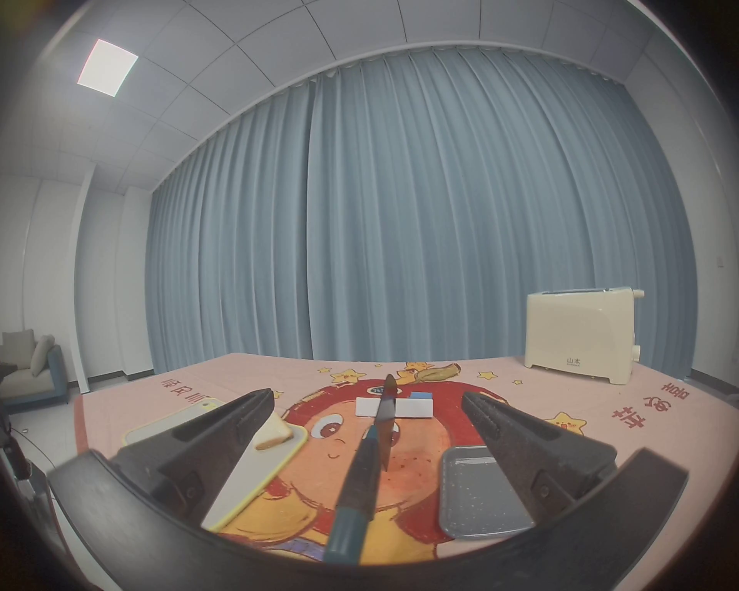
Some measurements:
Tell me how far into the scene the point at (266,413) sits, measured from the camera. In mm, please. Tell me briefly.
Answer: Somewhere near 84 millimetres.
Tell me how far into the scene the point at (448,222) sits, measured from the camera. In mm, please. Tell me briefly.
Answer: Somewhere near 916 millimetres.
Tell me how far into the scene the point at (516,259) sits, measured from the camera. In mm, please. Tell me briefly.
Answer: Somewhere near 841 millimetres.
Tell me how far into the scene the point at (525,383) sits, measured from the camera. In mm, please. Tell me briefly.
Answer: Somewhere near 291 millimetres.
